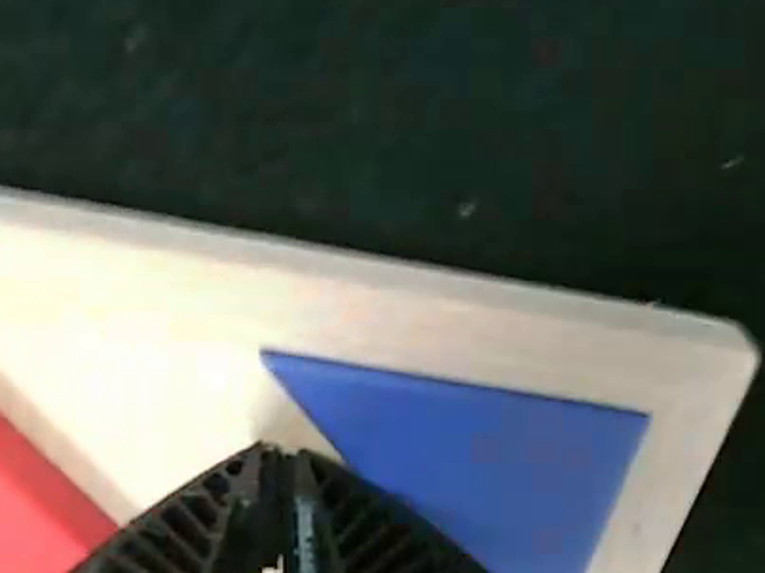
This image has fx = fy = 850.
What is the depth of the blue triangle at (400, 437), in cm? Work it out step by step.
Actual span ≈ 5.0 cm
Endpoints: (283, 386), (604, 526)
Apparent span = sqrt((604 - 283)^2 + (526 - 386)^2) = 350 px
Depth = focal length * actual span / apparent span = 850 * 5.0 / 350 = 12.1 cm
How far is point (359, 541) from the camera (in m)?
0.111
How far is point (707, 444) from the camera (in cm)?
11.6
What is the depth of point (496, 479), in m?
0.120
